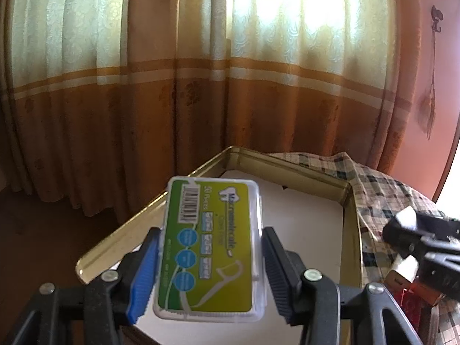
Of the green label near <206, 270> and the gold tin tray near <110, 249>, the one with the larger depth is the gold tin tray.
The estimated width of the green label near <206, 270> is 42 millimetres.
